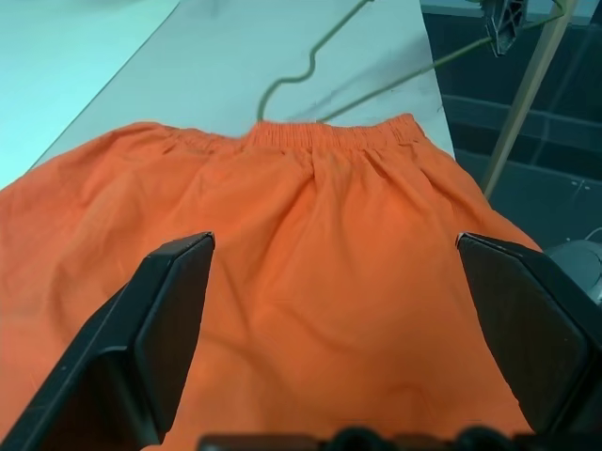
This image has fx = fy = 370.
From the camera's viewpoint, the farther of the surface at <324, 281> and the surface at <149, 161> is the surface at <149, 161>.
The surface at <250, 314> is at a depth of 22.7 centimetres.
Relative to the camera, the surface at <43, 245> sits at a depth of 26.6 centimetres.
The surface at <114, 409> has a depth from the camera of 6.3 centimetres.
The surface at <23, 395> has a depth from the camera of 20.4 centimetres.
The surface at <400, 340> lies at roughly 21.2 centimetres from the camera.
